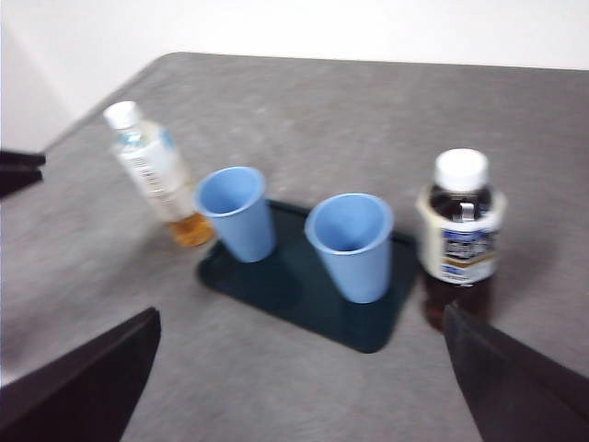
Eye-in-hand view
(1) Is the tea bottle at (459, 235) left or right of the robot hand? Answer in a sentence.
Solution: I'd say right.
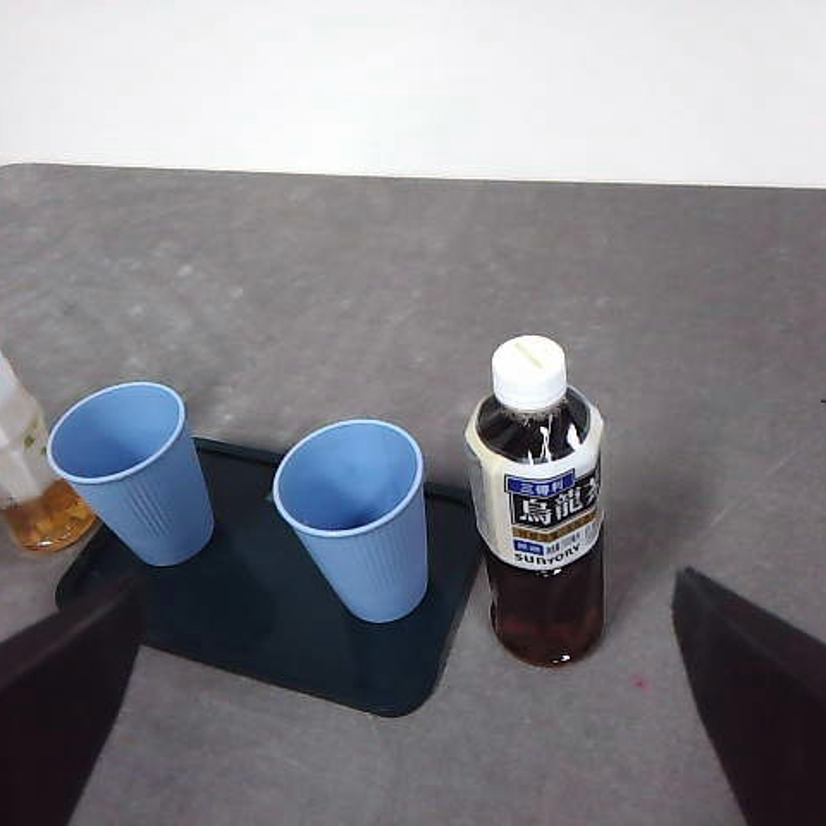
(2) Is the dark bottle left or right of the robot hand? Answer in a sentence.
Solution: I'd say right.
